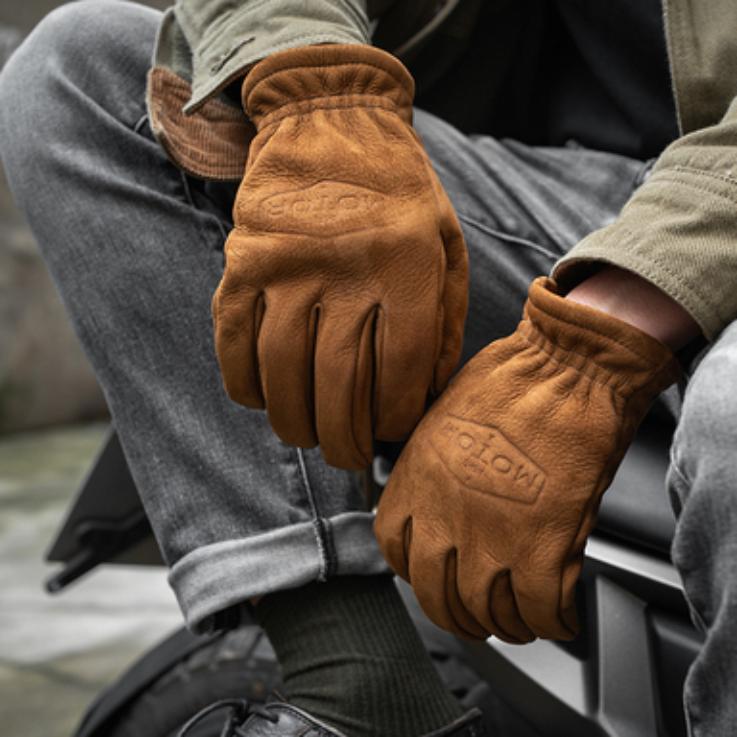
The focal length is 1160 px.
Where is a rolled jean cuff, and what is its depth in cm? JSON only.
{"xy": [271, 567], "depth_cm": 72.3}
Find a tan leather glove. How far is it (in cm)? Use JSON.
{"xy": [340, 258], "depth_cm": 63.9}
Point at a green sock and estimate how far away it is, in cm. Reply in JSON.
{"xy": [356, 659], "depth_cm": 73.9}
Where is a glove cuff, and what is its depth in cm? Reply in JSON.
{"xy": [327, 83], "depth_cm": 68.2}
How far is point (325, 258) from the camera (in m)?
0.638
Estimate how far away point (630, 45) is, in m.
0.847
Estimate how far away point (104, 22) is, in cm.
80.1
